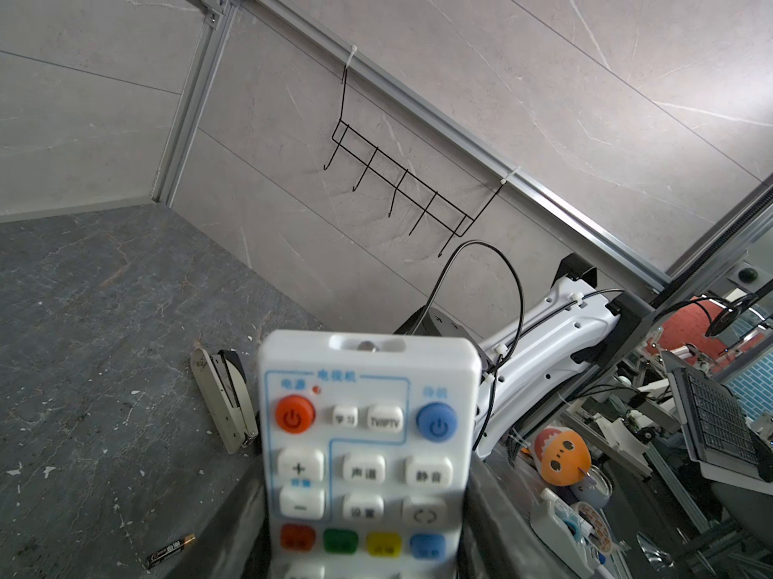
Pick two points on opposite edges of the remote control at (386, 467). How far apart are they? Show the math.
Physical size ≈ 4.5 cm
Edge pixels: (263, 463), (468, 470)
Size in the image = √((468 − 263)² + (470 − 463)²) = 205 px
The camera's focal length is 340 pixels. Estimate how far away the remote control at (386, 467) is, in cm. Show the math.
Depth = focal length × physical size / size in the image = 340 × 4.5 / 205 = 7.5 cm
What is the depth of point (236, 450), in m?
0.44
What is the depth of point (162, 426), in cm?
42.0
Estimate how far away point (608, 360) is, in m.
0.36
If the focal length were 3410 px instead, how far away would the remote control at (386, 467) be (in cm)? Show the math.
Depth = focal length × physical size / size in the image = 3410 × 4.5 / 205 = 74.9 cm
